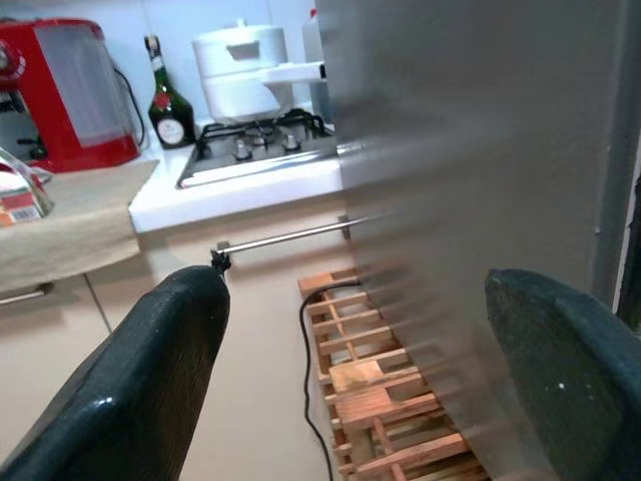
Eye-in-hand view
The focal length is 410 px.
Looking at the spot at pixel (225, 203) and the dark bottle at pixel (168, 105), the camera sits closer to the spot at pixel (225, 203).
Seen from the camera, the white pot at pixel (245, 70) lies at a depth of 30.8 inches.
Comparing the spot at pixel (206, 157) and the spot at pixel (309, 157), the more distant object is the spot at pixel (206, 157).
The direct distance between the red kettle at pixel (65, 90) and the spot at pixel (87, 291) works out to 17.8 inches.
The camera is separated from the red kettle at pixel (65, 90) by 30.9 inches.
The vector from the white pot at pixel (245, 70) to the dark bottle at pixel (168, 105) has a length of 8.7 inches.
